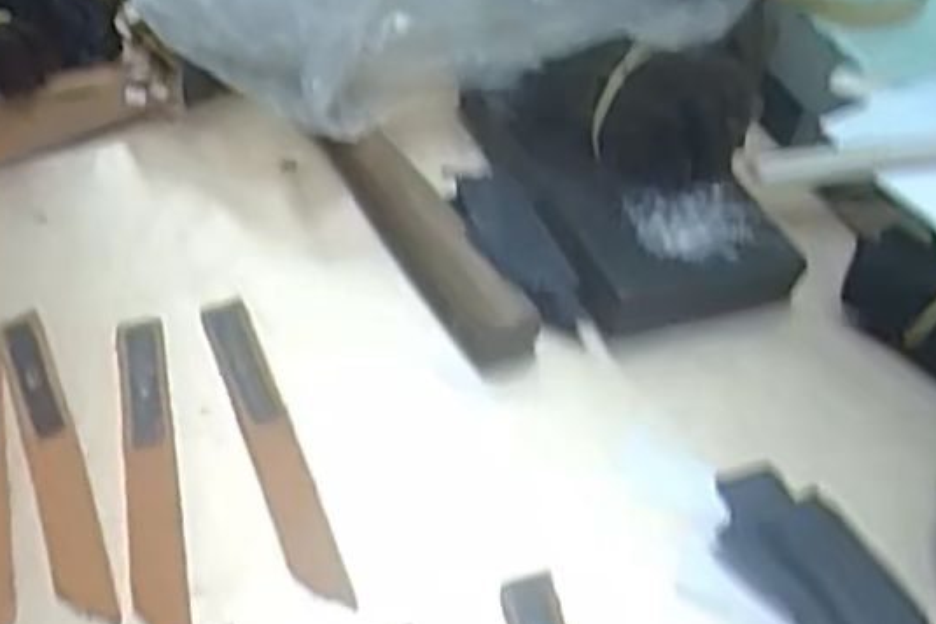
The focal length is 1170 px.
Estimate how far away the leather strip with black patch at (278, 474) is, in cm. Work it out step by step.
Edge pixels: (220, 303), (329, 600)
Physical size ≈ 10.6 cm
Size in the image = √((329 - 220)² + (600 - 303)²) = 316 px
Distance = focal length × physical size / size in the image = 1170 × 10.6 / 316 = 39.2 cm
